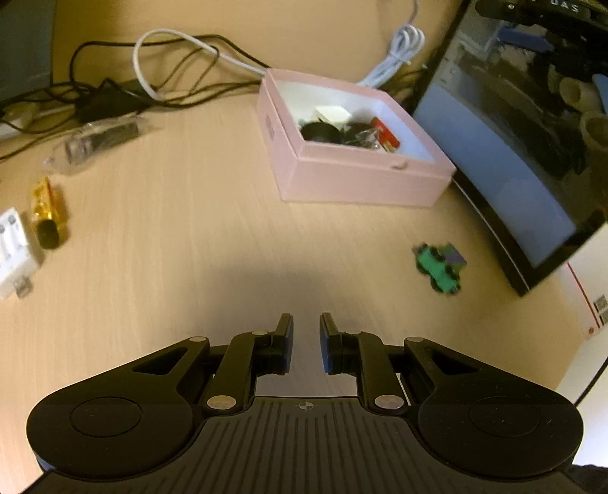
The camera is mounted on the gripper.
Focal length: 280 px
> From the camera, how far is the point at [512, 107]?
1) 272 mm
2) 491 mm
1
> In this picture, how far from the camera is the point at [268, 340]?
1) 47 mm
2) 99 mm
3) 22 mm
2
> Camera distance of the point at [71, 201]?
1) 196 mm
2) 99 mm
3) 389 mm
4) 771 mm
1
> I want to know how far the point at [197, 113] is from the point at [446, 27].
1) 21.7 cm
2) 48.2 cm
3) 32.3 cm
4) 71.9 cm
2
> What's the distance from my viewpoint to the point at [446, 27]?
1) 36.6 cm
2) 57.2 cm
1
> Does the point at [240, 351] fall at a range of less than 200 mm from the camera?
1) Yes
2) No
1
